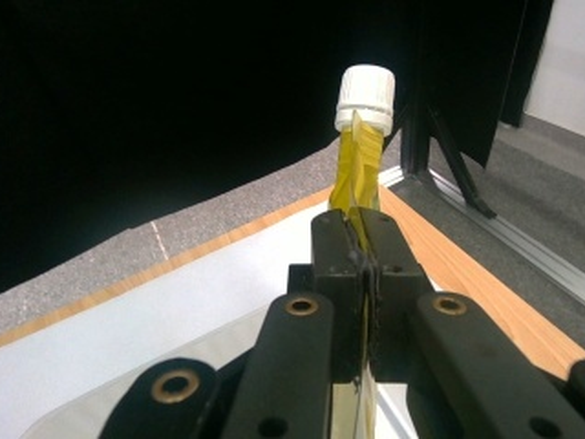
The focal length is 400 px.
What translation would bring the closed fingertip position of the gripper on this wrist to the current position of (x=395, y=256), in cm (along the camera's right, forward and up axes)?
(0.7, -2.9, 0.1)

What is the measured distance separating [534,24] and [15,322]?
6.654ft

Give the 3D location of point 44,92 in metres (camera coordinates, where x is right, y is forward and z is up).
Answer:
(-0.593, 0.982, 0.305)

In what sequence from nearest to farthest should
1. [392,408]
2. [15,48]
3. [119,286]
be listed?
[392,408] < [119,286] < [15,48]

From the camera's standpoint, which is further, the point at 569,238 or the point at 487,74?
the point at 569,238

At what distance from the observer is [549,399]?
4.8 centimetres

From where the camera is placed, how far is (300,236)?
463 millimetres

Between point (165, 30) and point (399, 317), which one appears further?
point (165, 30)

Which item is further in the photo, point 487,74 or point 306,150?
point 306,150

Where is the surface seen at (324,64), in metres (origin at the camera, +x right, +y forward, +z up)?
(0.105, 1.282, 0.501)

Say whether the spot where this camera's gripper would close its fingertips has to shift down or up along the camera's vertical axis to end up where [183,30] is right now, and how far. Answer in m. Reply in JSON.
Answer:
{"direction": "up", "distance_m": 0.499}

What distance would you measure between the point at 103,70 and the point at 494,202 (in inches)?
50.43

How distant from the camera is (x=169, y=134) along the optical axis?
1186mm

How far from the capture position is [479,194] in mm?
1343

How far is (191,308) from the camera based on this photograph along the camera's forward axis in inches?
16.17

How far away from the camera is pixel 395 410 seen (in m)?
0.30

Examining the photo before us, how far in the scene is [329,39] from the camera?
1.23 metres

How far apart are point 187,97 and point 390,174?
0.82 metres

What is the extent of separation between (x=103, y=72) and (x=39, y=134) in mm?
224

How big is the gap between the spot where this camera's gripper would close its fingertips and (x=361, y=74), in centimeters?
6.7

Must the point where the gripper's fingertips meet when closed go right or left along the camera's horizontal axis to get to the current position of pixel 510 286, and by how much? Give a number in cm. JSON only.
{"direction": "right", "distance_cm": 61.9}

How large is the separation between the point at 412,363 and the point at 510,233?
134.6 centimetres

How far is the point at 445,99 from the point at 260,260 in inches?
43.04

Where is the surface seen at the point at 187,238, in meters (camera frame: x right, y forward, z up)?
(-0.370, 1.429, -0.068)

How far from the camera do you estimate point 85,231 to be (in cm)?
125.6

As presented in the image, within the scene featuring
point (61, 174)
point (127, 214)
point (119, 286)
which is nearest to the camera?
point (119, 286)

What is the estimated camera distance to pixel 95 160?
3.707ft
